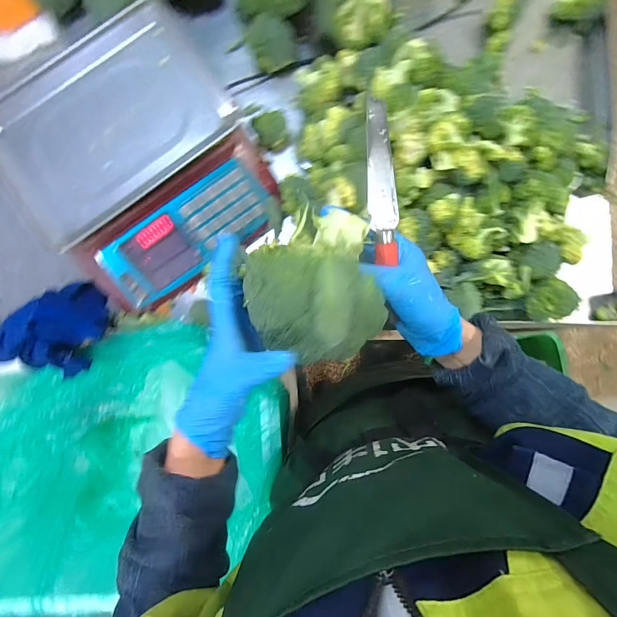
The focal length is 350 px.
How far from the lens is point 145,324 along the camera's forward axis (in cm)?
57.2

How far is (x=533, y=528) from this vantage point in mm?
187

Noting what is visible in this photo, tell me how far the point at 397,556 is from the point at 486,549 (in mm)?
48

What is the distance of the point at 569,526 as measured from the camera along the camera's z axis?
0.612ft

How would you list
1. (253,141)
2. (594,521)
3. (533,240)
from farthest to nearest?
(253,141)
(533,240)
(594,521)

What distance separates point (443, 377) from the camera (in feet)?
1.16

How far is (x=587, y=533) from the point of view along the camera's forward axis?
0.586 feet

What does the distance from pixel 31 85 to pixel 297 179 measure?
1.325 feet

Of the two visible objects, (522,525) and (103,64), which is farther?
(103,64)

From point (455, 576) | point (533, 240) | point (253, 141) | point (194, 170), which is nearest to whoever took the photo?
point (455, 576)

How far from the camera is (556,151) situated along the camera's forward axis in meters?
0.51

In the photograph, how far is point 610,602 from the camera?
0.15m

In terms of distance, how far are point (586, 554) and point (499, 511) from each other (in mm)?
43

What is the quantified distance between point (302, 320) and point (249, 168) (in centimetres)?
36.8

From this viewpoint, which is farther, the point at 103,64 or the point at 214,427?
the point at 103,64

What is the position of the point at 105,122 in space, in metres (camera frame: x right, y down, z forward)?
(-0.293, -0.267, 0.535)

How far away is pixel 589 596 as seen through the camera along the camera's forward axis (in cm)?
15.4

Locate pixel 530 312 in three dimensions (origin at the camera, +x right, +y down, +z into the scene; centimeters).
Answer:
(32.6, 0.7, 51.2)

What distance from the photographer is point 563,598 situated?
0.15m

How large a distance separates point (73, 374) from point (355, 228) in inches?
21.90

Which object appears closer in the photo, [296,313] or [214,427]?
[296,313]

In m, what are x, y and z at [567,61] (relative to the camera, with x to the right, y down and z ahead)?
(0.444, -0.420, 0.628)

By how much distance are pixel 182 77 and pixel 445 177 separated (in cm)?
40.2
